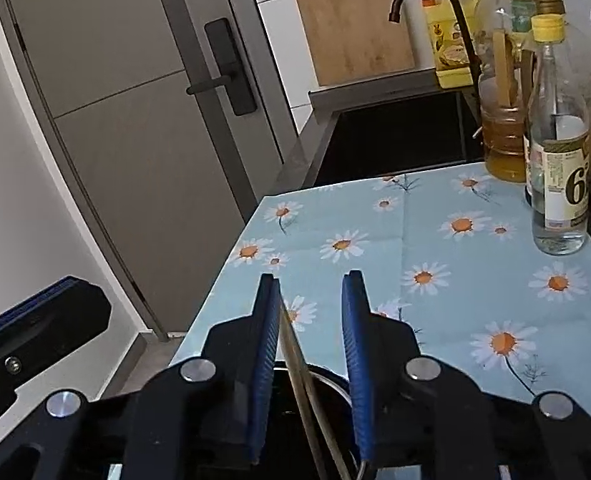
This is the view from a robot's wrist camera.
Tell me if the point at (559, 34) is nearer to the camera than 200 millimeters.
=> no
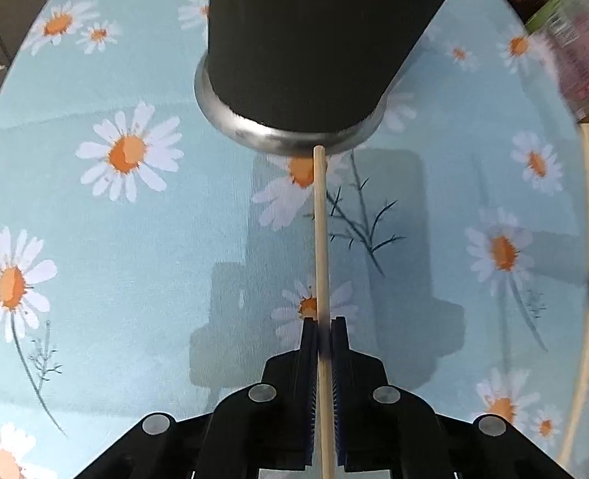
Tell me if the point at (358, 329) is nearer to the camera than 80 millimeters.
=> no
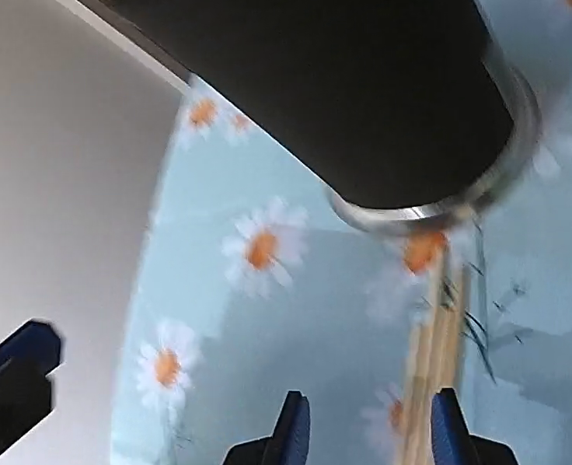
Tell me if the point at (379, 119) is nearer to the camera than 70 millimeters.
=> no
